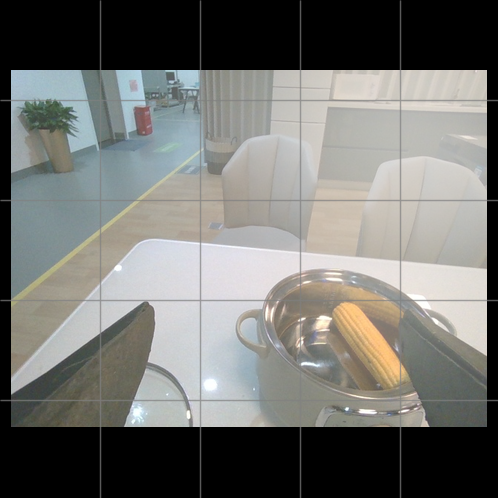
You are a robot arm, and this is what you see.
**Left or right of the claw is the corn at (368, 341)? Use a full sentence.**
Compared with the jaws, the corn at (368, 341) is off to the right.

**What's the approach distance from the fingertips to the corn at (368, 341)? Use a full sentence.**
For the fingertips to be even with the corn at (368, 341), the arm must advance 23.2 centimetres.

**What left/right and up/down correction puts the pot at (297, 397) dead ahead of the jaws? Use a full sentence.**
Depth aside, aligning with the pot at (297, 397) needs a move of 4.9 centimetres to the right and 25.3 centimetres down.

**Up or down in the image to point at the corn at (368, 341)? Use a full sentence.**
To point straight at the corn at (368, 341), the robot's hand shifts in its camera picture down.

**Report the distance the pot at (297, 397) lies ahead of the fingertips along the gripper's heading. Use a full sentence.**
Along where the gripper points, the separation between its tips and the pot at (297, 397) is 14.0 centimetres.

